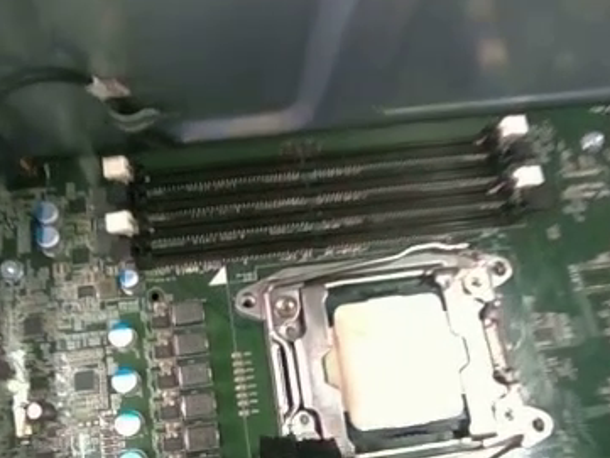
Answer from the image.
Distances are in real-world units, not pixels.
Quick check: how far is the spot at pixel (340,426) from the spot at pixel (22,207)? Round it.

5 inches

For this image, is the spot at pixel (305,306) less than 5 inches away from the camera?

No

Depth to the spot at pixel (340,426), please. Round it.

9 inches

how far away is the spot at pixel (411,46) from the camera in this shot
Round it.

9 inches

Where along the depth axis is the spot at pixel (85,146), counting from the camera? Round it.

10 inches

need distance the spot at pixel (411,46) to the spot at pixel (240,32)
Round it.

2 inches

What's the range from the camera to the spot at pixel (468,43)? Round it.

9 inches

